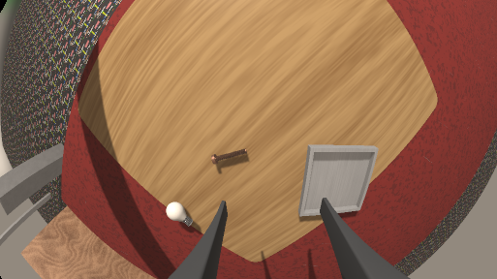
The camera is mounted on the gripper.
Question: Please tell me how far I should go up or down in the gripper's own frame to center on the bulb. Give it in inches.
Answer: 2.7 in down

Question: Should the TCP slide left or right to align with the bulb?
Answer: Left

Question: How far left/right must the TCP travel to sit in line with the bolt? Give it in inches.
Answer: 1.9 in to the left

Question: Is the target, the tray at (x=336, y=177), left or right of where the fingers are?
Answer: Right

